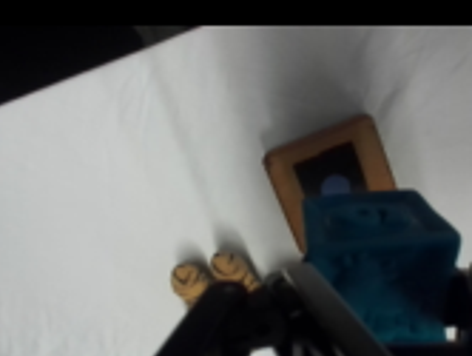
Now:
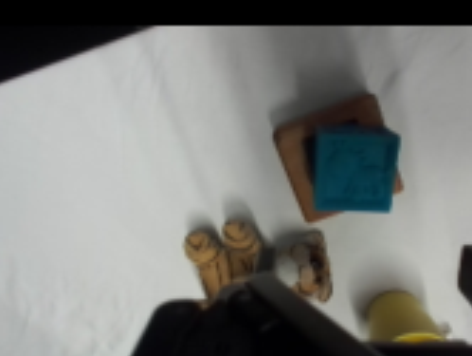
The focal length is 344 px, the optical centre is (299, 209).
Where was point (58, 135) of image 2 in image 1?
[42, 164]
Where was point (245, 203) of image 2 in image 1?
[238, 233]
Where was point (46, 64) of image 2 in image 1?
[32, 91]
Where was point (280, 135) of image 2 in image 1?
[270, 160]
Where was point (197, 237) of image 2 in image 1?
[184, 271]
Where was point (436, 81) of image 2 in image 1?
[438, 100]
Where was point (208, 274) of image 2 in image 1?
hidden
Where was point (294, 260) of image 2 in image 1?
hidden
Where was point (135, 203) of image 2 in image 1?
[121, 234]
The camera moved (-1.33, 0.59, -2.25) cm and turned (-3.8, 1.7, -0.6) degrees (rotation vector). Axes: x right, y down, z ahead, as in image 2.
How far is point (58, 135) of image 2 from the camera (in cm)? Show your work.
In image 1: (42, 164)
Lens distortion: small
Corrected for the turn = (42, 164) rotated by (3.8, -1.7, 0.6) degrees = (23, 136)
Disparity in x = 23 - 58 = -35 px
Pixels from centre = 23 - 299 = -276 px
Depth = (focal length * move right - pixels from centre * move ahead) / disparity = (344 * (-1.33) - (-276) * (-2.25)) / (-35) = (-457.52 - 621) / (-35) = -1078.52 / (-35) = 30.8 cm
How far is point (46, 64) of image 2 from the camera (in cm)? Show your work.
In image 1: (32, 91)
Lens distortion: small
Corrected for the turn = (32, 91) rotated by (3.8, -1.7, 0.6) degrees = (9, 59)
Disparity in x = 9 - 46 = -37 px
Pixels from centre = 9 - 299 = -290 px
Depth = (focal length * move right - pixels from centre * move ahead) / disparity = (344 * (-1.33) - (-290) * (-2.25)) / (-37) = (-457.52 - 652.5) / (-37) = -1110.02 / (-37) = 30.0 cm
